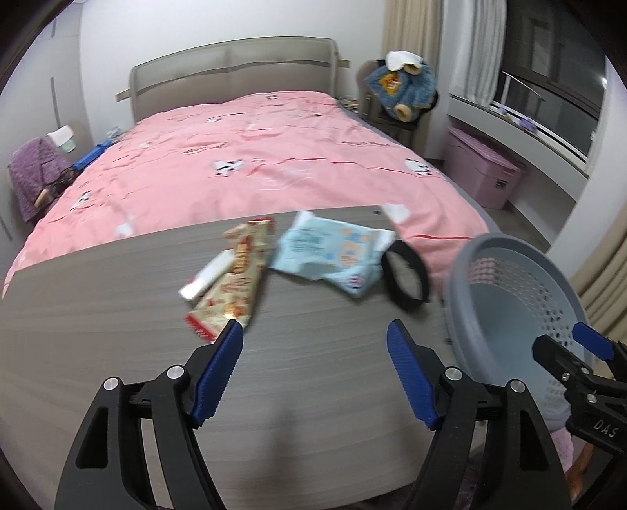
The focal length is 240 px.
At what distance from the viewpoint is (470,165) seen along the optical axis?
146.2 centimetres

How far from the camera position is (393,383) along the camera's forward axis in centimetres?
16.6

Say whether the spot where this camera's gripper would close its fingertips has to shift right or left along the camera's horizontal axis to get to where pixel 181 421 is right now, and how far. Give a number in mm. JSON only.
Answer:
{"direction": "left", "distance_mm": 37}

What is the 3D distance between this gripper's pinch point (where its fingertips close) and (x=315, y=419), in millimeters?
74

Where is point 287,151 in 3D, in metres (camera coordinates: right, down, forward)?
(-0.068, -0.288, 0.544)

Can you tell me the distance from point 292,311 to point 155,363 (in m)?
0.133

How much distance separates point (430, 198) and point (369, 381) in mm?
482

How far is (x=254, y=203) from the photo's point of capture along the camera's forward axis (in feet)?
1.422

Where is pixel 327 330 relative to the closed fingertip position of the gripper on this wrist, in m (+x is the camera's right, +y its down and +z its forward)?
(0.011, 0.018, 0.066)

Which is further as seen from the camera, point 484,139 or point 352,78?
point 352,78

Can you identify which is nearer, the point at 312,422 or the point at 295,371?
the point at 312,422

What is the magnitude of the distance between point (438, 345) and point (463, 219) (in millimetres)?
436

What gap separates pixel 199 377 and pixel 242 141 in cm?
87.3

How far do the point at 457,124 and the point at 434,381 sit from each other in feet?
8.009

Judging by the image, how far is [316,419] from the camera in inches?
5.78

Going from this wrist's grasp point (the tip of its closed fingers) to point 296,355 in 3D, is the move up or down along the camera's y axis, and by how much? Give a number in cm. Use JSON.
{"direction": "down", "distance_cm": 3.4}

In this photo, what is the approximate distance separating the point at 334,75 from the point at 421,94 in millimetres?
1027

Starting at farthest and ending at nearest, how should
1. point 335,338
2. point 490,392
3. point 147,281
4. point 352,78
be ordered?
point 352,78
point 147,281
point 335,338
point 490,392

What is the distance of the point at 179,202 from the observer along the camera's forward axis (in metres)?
0.426

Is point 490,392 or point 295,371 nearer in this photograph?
point 490,392

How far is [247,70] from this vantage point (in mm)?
1457

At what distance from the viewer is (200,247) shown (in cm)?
25.5

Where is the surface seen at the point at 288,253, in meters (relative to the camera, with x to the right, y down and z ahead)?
(-0.025, -0.014, 0.234)

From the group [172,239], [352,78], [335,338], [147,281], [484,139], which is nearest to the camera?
[335,338]

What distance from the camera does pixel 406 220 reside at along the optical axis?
45.1 centimetres

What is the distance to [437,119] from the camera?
5.490 feet

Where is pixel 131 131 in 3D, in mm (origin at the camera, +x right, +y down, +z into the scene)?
(-1347, -1004, 1170)
